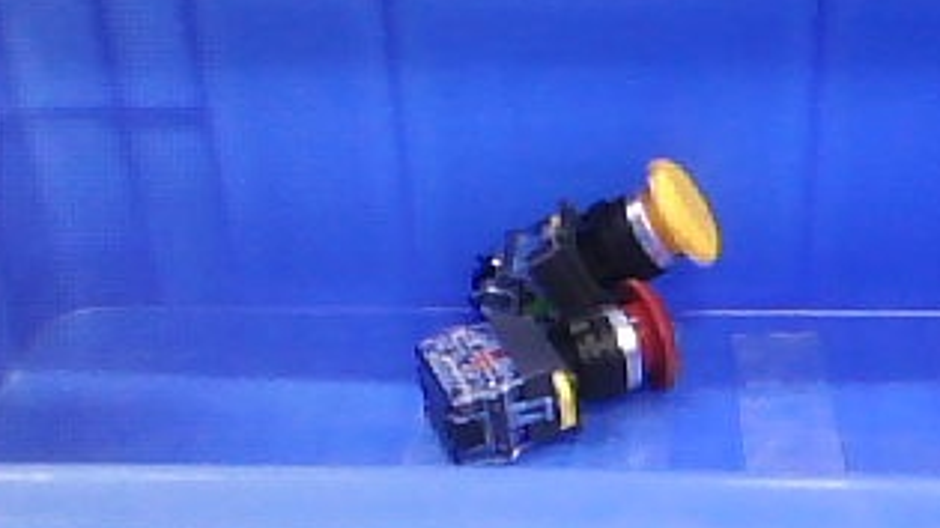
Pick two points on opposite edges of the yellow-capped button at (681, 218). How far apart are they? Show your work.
True size ≈ 3.7 cm
Opposite edges: (653, 161), (704, 263)
Size in the image = √((704 - 653)² + (263 - 161)²) = 114 px
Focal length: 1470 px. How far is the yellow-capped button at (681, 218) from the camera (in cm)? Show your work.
Depth = focal length · true size / size in the image = 1470 · 3.7 / 114 = 47.7 cm
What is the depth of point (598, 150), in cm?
49.0
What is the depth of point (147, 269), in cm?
51.9
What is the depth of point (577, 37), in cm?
47.0
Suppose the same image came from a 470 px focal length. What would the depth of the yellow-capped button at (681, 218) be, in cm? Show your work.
Depth = focal length · true size / size in the image = 470 · 3.7 / 114 = 15.3 cm
